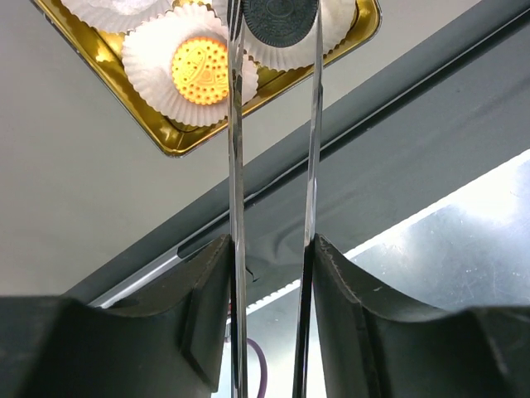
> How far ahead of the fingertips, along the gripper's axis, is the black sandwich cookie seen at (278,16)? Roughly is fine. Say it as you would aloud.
Nine centimetres
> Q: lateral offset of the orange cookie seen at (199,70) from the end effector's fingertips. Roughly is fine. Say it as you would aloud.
Five centimetres to the left
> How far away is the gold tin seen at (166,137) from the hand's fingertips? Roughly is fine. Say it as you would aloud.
Thirteen centimetres
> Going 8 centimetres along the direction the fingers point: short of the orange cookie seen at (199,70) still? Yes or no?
Yes
